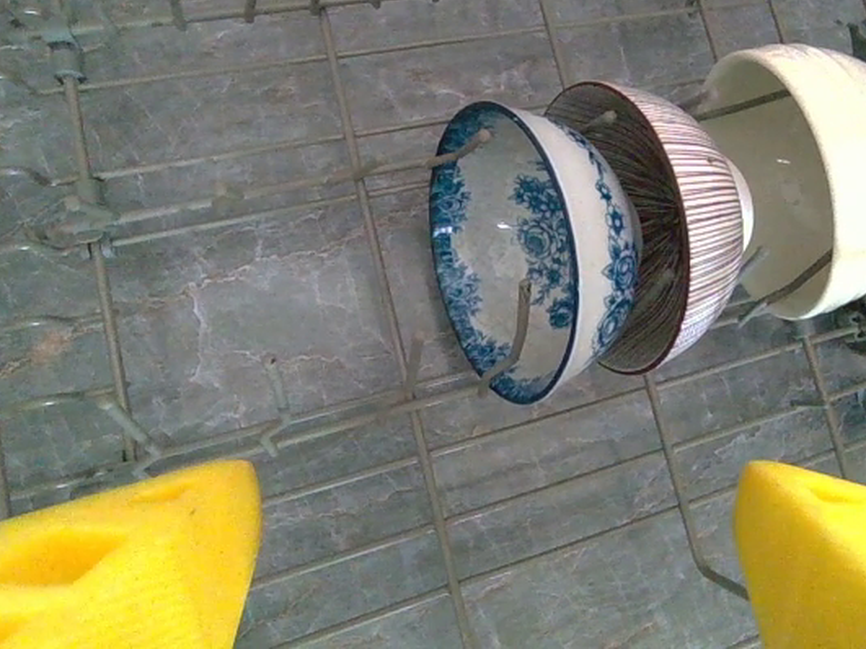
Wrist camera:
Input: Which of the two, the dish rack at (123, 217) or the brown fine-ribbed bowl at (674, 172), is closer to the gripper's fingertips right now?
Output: The brown fine-ribbed bowl
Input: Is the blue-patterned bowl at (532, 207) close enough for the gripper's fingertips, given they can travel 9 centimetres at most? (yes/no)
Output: No
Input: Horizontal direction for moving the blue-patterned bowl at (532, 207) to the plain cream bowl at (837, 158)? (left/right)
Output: Right
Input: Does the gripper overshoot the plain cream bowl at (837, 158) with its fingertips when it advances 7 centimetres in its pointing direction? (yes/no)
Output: No
